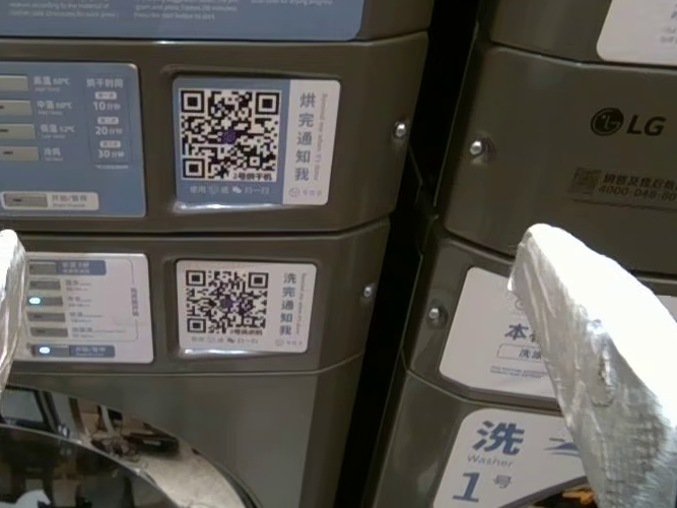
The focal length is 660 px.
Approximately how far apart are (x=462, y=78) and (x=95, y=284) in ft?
0.92

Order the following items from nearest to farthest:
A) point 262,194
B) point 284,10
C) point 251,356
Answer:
point 284,10, point 262,194, point 251,356

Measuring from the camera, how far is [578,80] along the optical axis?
0.39 metres

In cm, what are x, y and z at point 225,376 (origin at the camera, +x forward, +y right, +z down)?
(52.3, -9.1, 9.8)

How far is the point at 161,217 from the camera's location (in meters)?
0.43

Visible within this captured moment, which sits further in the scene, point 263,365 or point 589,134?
point 263,365

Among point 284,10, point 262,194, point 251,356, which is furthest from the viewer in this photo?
point 251,356

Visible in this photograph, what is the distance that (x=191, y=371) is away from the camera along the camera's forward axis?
0.52 metres

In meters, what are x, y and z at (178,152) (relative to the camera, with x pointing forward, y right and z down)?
(0.406, -0.100, -0.063)

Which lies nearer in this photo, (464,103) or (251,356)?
(464,103)

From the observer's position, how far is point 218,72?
0.38m

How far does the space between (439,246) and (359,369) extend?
0.15 metres

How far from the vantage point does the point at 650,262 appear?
46.0cm

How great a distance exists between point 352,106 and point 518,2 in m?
0.10

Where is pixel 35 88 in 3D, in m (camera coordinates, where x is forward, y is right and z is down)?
(0.364, -0.176, -0.097)

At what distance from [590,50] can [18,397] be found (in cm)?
47.9

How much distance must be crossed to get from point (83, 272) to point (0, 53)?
15.8 cm

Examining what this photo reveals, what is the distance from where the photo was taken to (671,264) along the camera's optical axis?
0.46m

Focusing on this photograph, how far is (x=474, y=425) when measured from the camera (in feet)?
1.81

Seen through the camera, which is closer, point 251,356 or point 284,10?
point 284,10

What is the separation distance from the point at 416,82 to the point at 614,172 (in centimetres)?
12.7

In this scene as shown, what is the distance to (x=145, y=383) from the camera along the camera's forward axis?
0.52 metres

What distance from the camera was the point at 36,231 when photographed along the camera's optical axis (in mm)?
423
